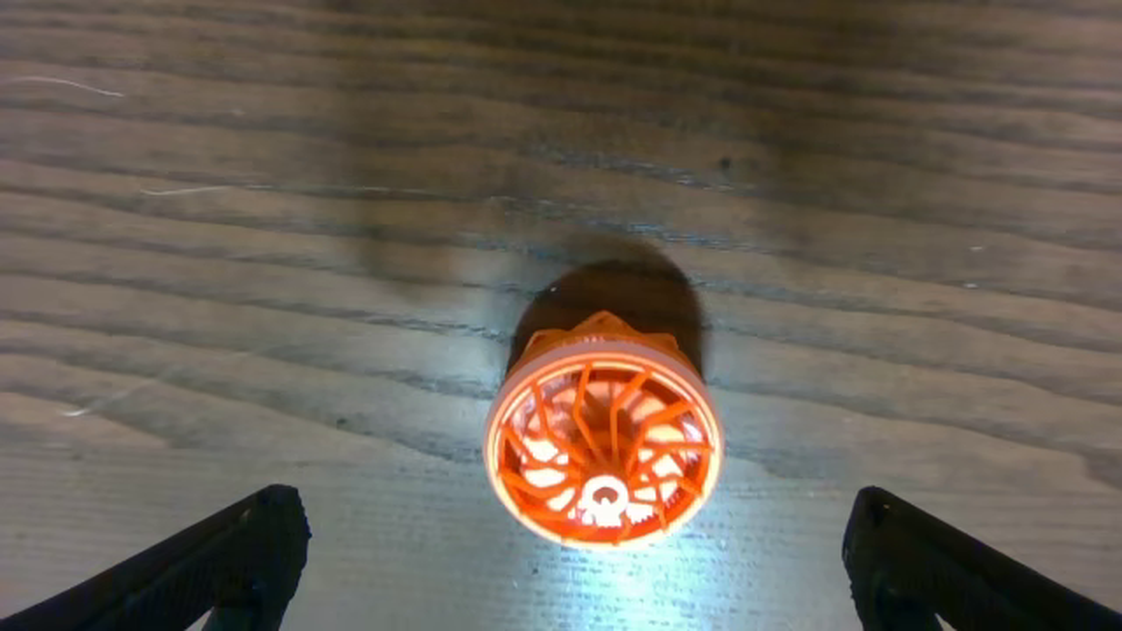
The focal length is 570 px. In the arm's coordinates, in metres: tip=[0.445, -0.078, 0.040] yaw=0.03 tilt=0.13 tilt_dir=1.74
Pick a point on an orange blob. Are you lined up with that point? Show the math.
Orange blob: at (602, 447)
Spot straight below the gripper: (565, 442)
Offset right in the image ≈ 0.008 m
Offset up in the image ≈ -0.001 m
Image right, in the arm's axes = (cos(yaw), sin(yaw)) = (cos(0.03), sin(0.03)) = (1.000, 0.030)
Image up, in the arm's axes = (-sin(yaw), cos(yaw)) = (-0.030, 1.000)
Move = offset right × image right + offset up × image up = 0.008 × (1.000, 0.030) + (-0.001) × (-0.030, 1.000) = (0.008, -0.001) m
Goal = tip + move = (0.445, -0.078) + (0.008, -0.001) = (0.453, -0.079) m
Distance to move = √(0.008² + (-0.001)²) = 0.008 m
Lined up (within 0.02 m)? 0.008 < 0.02, so yes
